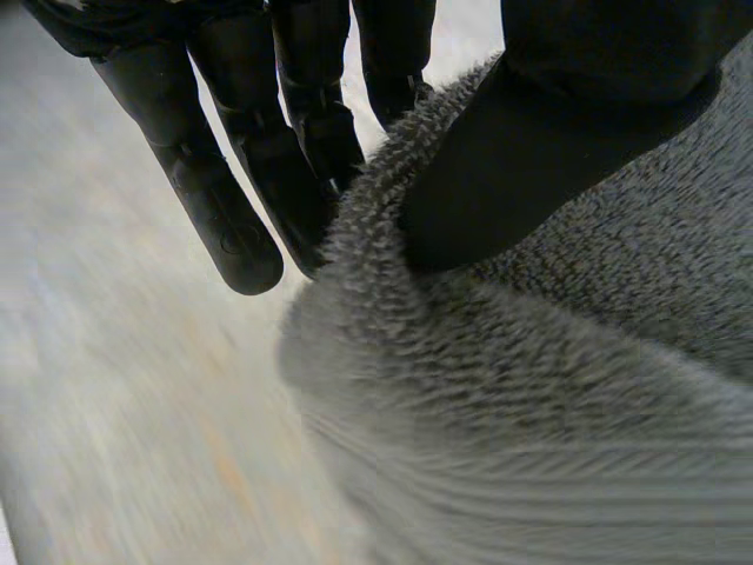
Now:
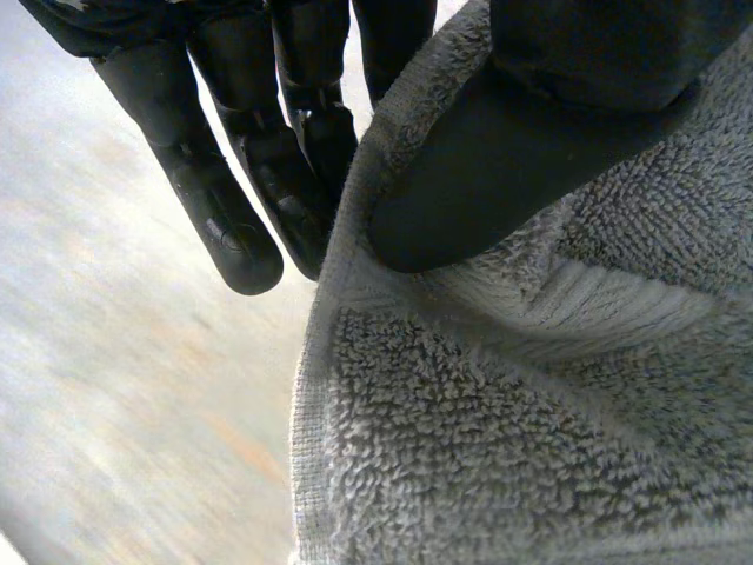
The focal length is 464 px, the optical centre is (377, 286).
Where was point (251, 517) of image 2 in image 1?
[215, 541]
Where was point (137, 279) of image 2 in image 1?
[184, 286]
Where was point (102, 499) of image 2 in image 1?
[91, 481]
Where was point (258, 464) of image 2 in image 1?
[237, 490]
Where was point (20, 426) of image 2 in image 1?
[46, 391]
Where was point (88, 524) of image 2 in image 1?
[72, 501]
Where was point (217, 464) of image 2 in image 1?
[200, 479]
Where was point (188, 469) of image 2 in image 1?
[174, 475]
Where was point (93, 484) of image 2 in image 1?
[88, 464]
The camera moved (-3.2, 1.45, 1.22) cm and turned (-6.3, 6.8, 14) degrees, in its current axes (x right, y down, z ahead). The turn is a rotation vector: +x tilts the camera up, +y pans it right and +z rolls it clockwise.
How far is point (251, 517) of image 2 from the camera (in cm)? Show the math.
In image 1: (215, 541)
Lens distortion: small
With the camera's turn undone = (215, 541) rotated by (6.3, -6.8, -14) degrees = (223, 524)
Shift in x = 223 - 251 = -28 px
Pixels from centre = 223 - 377 = -154 px
Depth = (focal length * move right - pixels from centre * move ahead) / shift = (464 * (-3.2) - (-154) * 1.22) / (-28) = (-1484.8 - (-187.88)) / (-28) = -1296.92 / (-28) = 46.3 cm
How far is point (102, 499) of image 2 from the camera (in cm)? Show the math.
In image 1: (91, 481)
Lens distortion: small
With the camera's turn undone = (91, 481) rotated by (6.3, -6.8, -14) degrees = (79, 507)
Shift in x = 79 - 102 = -23 px
Pixels from centre = 79 - 377 = -298 px
Depth = (focal length * move right - pixels from centre * move ahead) / shift = (464 * (-3.2) - (-298) * 1.22) / (-23) = (-1484.8 - (-363.56)) / (-23) = -1121.24 / (-23) = 48.7 cm
